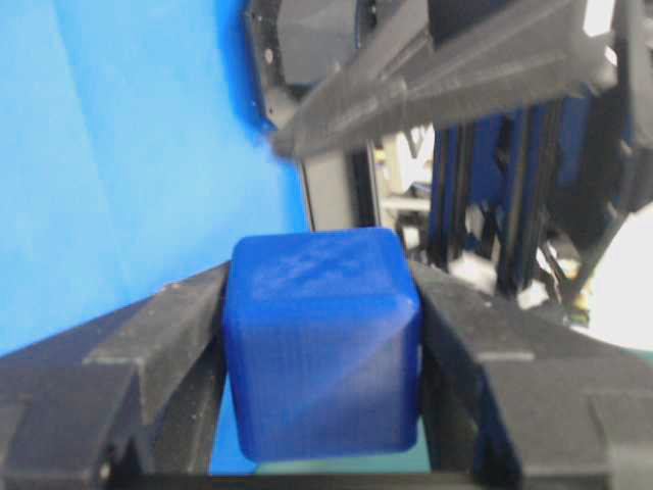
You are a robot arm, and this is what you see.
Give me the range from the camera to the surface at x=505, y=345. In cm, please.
approx. 9.7 cm
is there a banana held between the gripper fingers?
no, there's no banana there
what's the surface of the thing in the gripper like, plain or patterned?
it looks plain and smooth, with no pattern on it.
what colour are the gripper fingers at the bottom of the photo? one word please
black
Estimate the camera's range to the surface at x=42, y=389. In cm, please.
approx. 8.2 cm
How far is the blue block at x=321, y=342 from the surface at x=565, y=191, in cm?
approx. 14.3 cm
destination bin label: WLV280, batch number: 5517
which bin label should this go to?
bin WLV280
